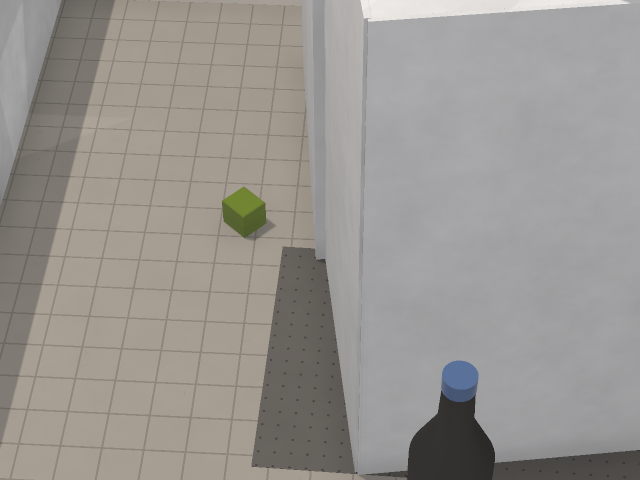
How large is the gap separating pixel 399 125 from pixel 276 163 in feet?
2.21

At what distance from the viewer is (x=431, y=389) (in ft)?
4.51

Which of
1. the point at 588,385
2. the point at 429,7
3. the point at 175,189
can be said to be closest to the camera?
the point at 429,7

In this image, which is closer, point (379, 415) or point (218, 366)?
point (379, 415)

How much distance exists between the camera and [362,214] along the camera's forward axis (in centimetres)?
119.2

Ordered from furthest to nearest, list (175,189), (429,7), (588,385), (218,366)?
(175,189) > (218,366) > (588,385) > (429,7)

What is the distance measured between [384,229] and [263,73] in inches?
28.91

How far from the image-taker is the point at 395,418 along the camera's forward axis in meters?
1.41

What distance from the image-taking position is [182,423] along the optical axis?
4.977 ft

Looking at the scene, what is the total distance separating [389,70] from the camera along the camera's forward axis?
3.526ft

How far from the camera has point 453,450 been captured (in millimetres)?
1224

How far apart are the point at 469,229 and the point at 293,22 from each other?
2.696 feet

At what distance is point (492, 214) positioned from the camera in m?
1.20

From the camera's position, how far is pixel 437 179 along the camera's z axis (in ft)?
3.82

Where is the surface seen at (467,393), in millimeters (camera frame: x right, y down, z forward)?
(121, 126, 1177)

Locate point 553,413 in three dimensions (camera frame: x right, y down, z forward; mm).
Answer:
(231, 172, 1426)

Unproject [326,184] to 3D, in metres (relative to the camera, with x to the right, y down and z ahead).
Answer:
(0.007, -0.060, 1.557)

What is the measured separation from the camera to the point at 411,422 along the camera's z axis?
1413 millimetres

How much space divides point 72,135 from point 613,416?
777mm

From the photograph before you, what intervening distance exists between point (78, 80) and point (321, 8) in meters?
0.58

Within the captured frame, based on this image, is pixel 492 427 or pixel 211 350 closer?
pixel 492 427

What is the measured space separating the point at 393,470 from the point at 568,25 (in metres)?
0.58

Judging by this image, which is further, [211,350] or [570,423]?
[211,350]
